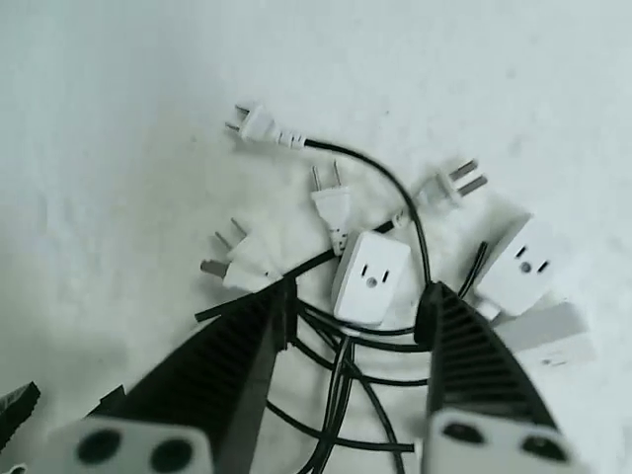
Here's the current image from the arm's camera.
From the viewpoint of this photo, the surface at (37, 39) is 299 millimeters away.
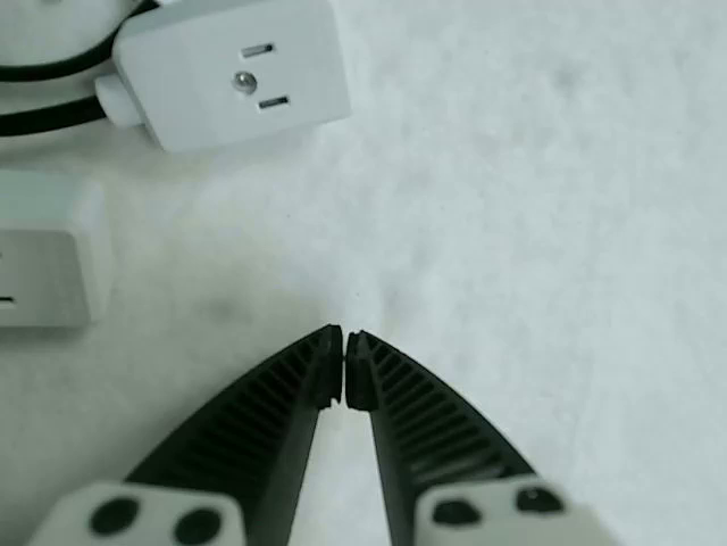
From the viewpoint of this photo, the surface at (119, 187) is 127 millimeters away.
